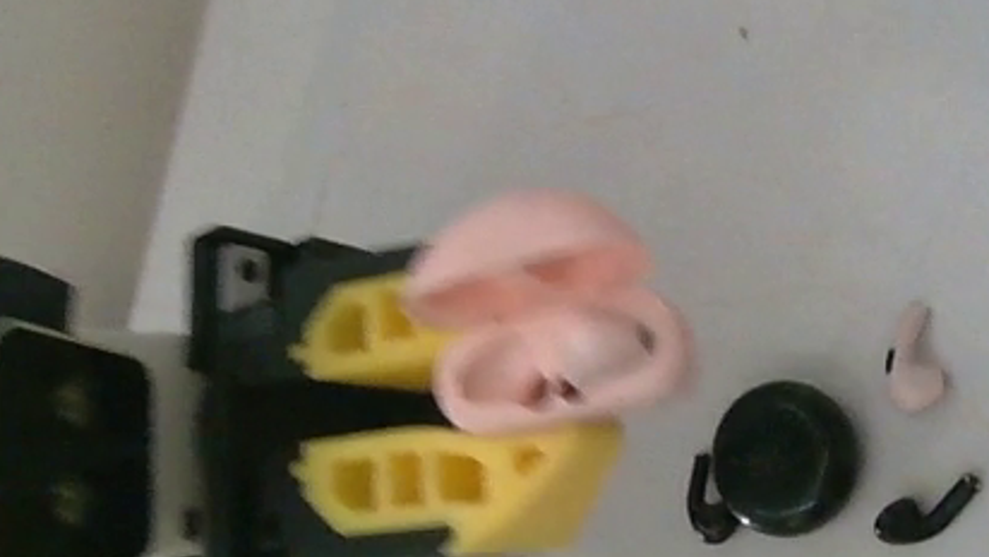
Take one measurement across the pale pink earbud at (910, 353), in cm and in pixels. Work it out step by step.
Physical size ≈ 2.9 cm
Opposite edges: (901, 316), (924, 409)
Apparent size = √((924 - 901)² + (409 - 316)²) = 96 px
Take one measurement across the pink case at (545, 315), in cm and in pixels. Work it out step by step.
Physical size ≈ 4.1 cm
Opposite edges: (506, 197), (580, 418)
Apparent size = √((580 - 506)² + (418 - 197)²) = 233 px
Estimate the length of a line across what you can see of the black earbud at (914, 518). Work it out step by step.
Physical size ≈ 3.0 cm
Opposite edges: (876, 533), (975, 496)
Apparent size = √((975 - 876)² + (533 - 496)²) = 106 px
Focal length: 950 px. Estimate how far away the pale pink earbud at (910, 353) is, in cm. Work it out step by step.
Depth = focal length · physical size / apparent size = 950 · 2.9 / 96 = 28.7 cm
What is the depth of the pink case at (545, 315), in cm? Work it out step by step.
Depth = focal length · physical size / apparent size = 950 · 4.1 / 233 = 16.7 cm
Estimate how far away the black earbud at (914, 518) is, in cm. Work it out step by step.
Depth = focal length · physical size / apparent size = 950 · 3.0 / 106 = 26.9 cm
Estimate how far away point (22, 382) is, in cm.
15.8
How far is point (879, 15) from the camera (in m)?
0.301
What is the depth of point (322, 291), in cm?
20.2
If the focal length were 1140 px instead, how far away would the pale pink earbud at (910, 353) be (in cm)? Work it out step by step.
Depth = focal length · physical size / apparent size = 1140 · 2.9 / 96 = 34.4 cm
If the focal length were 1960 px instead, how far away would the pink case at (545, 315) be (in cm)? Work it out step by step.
Depth = focal length · physical size / apparent size = 1960 · 4.1 / 233 = 34.5 cm
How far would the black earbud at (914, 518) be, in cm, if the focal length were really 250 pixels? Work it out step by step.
Depth = focal length · physical size / apparent size = 250 · 3.0 / 106 = 7.1 cm
